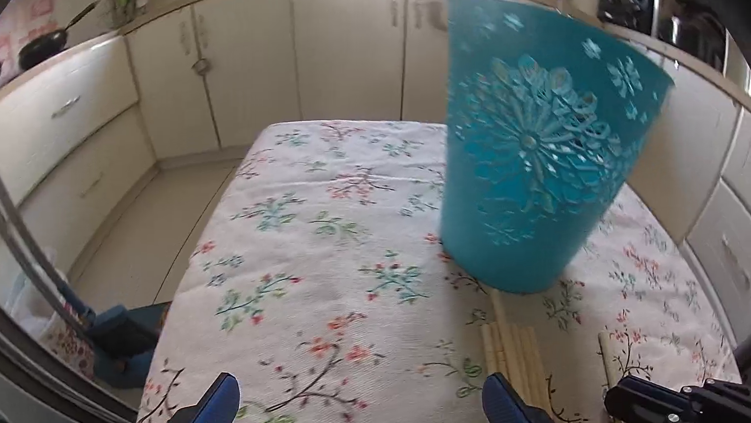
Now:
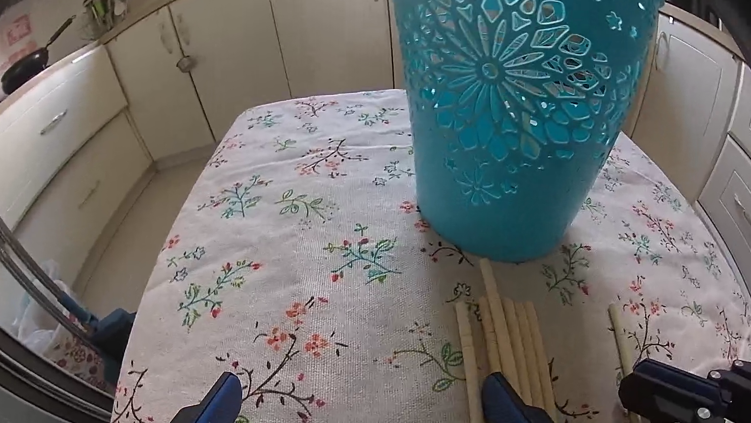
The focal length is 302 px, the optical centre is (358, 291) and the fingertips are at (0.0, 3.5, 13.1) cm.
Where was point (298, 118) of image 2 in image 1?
[325, 141]
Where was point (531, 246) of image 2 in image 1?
[537, 281]
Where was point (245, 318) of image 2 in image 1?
[287, 327]
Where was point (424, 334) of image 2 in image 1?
[448, 350]
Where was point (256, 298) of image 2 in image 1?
[298, 309]
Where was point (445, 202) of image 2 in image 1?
[469, 240]
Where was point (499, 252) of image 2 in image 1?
[510, 284]
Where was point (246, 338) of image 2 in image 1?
[289, 346]
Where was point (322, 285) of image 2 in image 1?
[360, 302]
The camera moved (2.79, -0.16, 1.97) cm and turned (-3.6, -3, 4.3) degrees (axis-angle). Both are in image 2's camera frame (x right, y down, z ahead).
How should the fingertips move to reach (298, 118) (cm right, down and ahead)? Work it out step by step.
Same point in image 1: (325, 141)
Lens distortion: too large to triangulate
Depth ≈ 26.8 cm
Right of the camera ≈ -6.2 cm
Down from the camera ≈ -17.6 cm
Offset = (right, down, depth) − fingertips = (-6.2, -17.6, 26.8) − (0.0, 3.5, 13.1) = (-6.2, -21.1, 13.7) cm
Between the fingers? no
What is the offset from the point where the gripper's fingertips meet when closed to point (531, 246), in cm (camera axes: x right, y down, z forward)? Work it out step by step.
Same point in image 1: (537, 281)
Lens distortion: too large to triangulate
Depth ≈ 13.8 cm
Right of the camera ≈ 9.0 cm
Down from the camera ≈ -2.4 cm
Offset = (right, down, depth) − fingertips = (9.0, -2.4, 13.8) − (0.0, 3.5, 13.1) = (9.0, -5.9, 0.7) cm
Between the fingers? no
